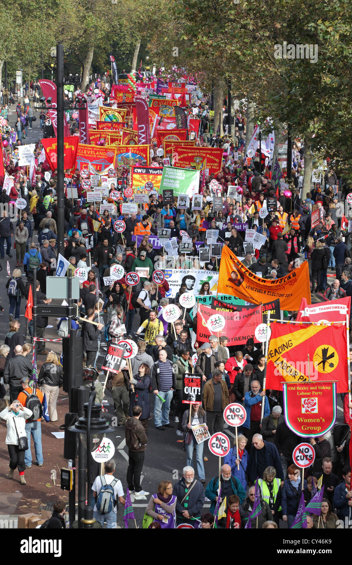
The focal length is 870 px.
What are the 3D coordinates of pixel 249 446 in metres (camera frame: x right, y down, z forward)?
(1.07, 2.39, 12.66)

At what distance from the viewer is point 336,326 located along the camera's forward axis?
12453mm

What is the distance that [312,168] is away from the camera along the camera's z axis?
105 feet

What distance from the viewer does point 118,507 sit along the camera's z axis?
11789 millimetres

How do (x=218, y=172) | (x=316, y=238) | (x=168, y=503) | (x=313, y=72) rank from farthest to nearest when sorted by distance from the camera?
1. (x=218, y=172)
2. (x=316, y=238)
3. (x=313, y=72)
4. (x=168, y=503)

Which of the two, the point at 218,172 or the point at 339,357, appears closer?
the point at 339,357

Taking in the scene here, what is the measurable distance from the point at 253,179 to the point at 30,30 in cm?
4356

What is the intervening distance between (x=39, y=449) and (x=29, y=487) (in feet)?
2.57

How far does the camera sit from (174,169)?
27156 millimetres

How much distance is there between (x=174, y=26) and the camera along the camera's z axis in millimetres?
53719

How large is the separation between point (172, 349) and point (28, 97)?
60062mm

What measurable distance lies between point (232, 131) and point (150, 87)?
23.2 feet

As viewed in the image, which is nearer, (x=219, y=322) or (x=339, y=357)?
(x=339, y=357)

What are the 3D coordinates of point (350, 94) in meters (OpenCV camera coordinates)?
(3.94, -4.24, 19.56)

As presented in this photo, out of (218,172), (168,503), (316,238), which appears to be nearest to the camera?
(168,503)

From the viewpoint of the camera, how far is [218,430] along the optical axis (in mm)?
13602

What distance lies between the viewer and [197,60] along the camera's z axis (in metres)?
39.3

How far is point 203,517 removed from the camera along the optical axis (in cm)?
982

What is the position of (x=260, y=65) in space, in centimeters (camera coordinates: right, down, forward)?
(274, -705, 2820)

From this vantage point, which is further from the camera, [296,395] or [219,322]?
[219,322]

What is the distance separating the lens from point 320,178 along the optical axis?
3688 centimetres
